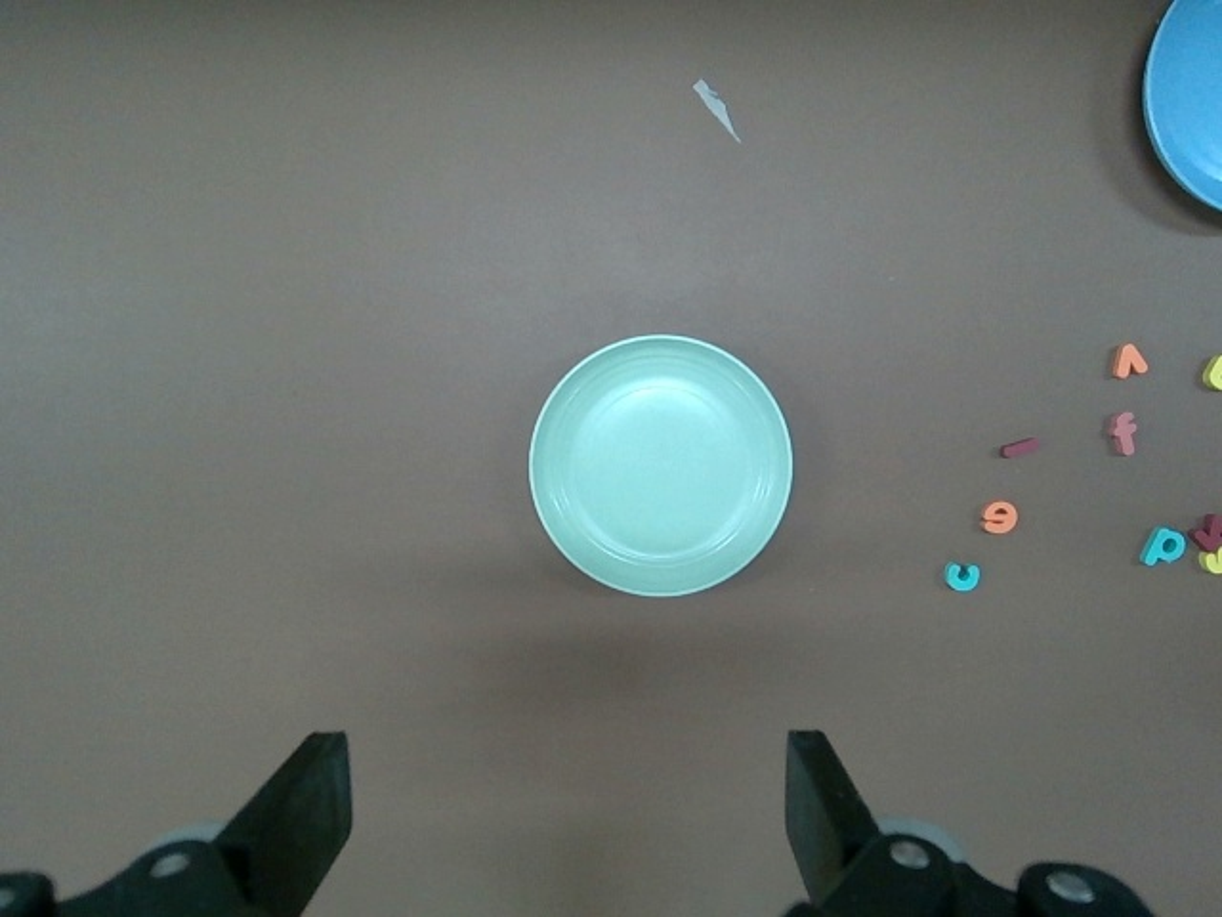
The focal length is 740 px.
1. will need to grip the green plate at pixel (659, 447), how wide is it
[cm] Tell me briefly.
Probably around 19.6 cm.
